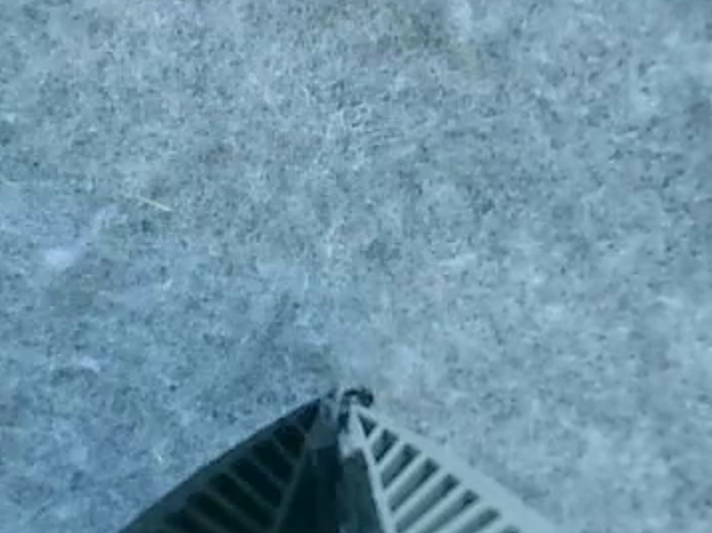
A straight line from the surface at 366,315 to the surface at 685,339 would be 1.8 inches long.
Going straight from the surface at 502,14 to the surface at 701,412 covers 2.6 inches.
